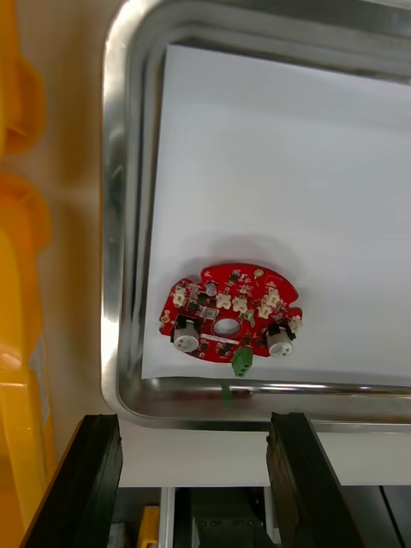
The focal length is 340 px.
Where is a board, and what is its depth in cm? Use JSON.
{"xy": [229, 318], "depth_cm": 22.5}
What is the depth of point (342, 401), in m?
0.26
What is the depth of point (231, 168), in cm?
18.9
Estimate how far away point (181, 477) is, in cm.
31.3
